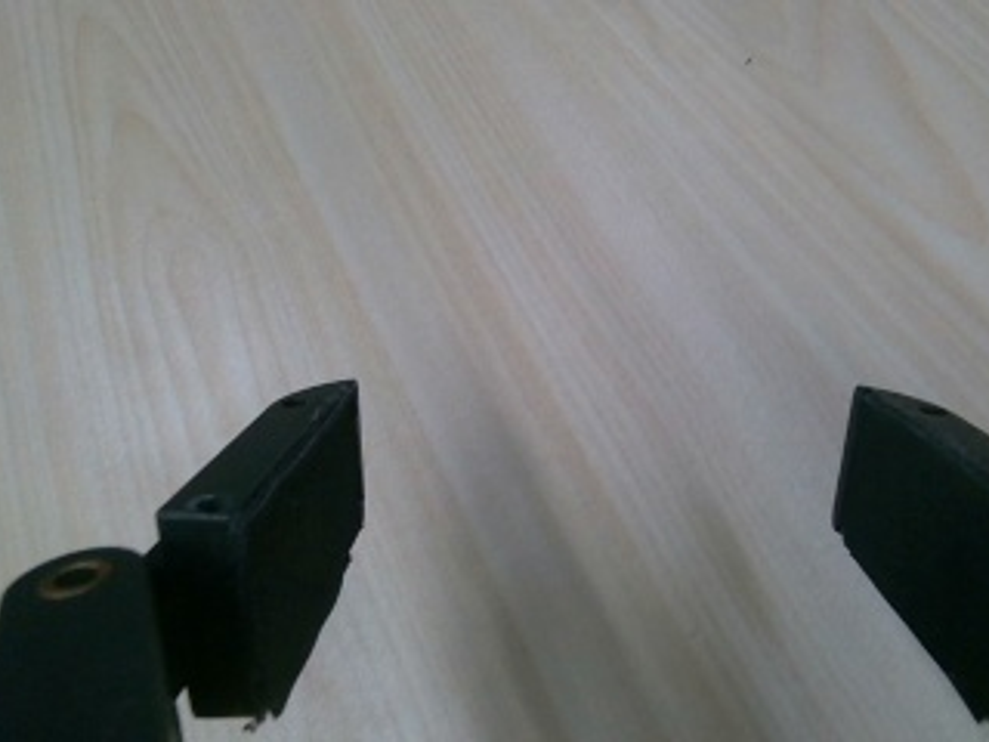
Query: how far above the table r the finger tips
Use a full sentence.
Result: The fingertips are 32mm off the table.
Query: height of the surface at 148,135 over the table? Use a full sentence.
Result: Measured up from the table, the surface at 148,135 is at 0mm.
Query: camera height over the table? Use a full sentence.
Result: The lens's height over the table is 139mm.
